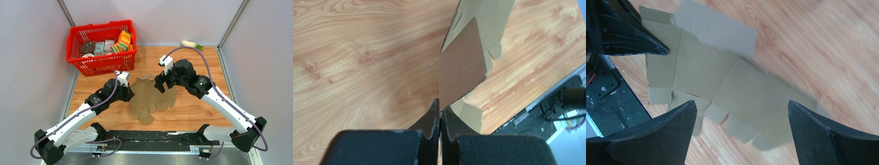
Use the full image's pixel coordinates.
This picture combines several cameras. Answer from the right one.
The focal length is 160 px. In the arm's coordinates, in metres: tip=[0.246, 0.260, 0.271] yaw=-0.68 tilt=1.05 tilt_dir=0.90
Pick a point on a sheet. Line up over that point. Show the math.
Sheet: at (708, 71)
Where the gripper would land: (741, 109)
Offset right in the picture ≈ -0.057 m
Offset up in the picture ≈ 0.067 m
Picture right, in the arm's axes = (cos(yaw), sin(yaw)) = (cos(-0.68), sin(-0.68)) = (0.778, -0.629)
Picture up, in the arm's axes = (-sin(yaw), cos(yaw)) = (0.629, 0.778)
Move = offset right * picture right + offset up * picture up = -0.057 * (0.778, -0.629) + 0.067 * (0.629, 0.778) = (-0.002, 0.088) m
New position = tip + move = (0.246, 0.260) + (-0.002, 0.088) = (0.244, 0.348) m
Length of the move = sqrt((-0.002)^2 + 0.088^2) = 0.088 m
Lined up before moving (within 0.02 m)? 0.088 >= 0.02, so no
